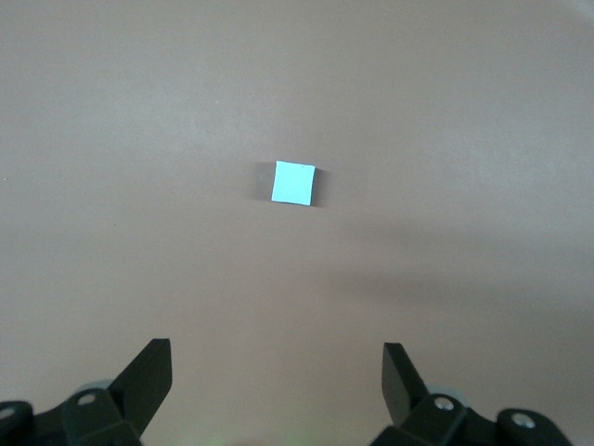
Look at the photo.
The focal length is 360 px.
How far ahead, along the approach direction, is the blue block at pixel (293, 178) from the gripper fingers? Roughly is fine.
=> Still 38 centimeters.
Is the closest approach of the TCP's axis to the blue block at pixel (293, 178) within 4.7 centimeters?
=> no
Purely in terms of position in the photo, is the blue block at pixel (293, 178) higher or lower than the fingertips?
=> In the photo, the blue block at pixel (293, 178) appears higher than the fingertips.
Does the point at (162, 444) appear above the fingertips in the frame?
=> No.
